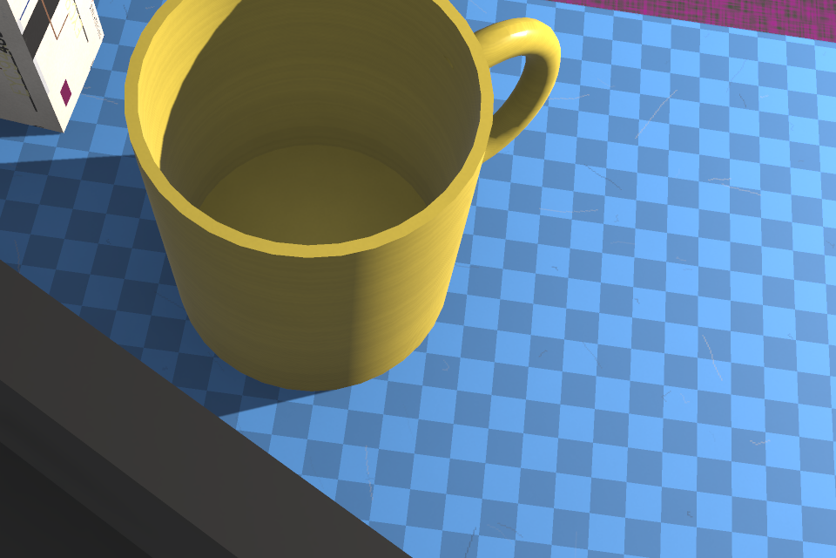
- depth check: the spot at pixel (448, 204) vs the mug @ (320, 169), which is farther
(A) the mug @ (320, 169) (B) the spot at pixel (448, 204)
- (A)
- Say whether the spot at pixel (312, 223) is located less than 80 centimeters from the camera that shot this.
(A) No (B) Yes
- (B)
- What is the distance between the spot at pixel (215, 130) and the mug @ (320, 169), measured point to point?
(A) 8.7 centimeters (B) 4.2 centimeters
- (B)
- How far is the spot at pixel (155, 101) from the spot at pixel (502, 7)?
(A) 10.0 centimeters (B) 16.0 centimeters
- (B)
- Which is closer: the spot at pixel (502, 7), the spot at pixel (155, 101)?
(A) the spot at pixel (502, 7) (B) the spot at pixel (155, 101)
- (B)
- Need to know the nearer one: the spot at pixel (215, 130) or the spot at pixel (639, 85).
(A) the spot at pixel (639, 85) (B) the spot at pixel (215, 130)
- (B)
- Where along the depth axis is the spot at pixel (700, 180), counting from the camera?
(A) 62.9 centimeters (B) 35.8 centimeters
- (B)
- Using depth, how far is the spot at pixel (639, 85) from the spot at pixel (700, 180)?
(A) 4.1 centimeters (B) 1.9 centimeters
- (A)
